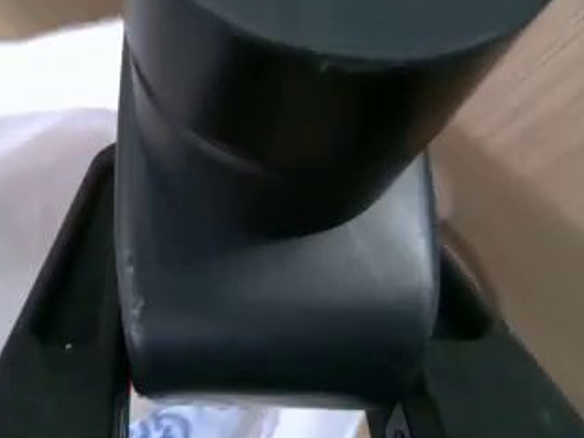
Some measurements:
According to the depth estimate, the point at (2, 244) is 30.7 centimetres from the camera.
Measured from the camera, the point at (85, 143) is 32.9 centimetres away.
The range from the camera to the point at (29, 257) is 31.0 centimetres.
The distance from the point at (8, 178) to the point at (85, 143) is 4.7 centimetres.
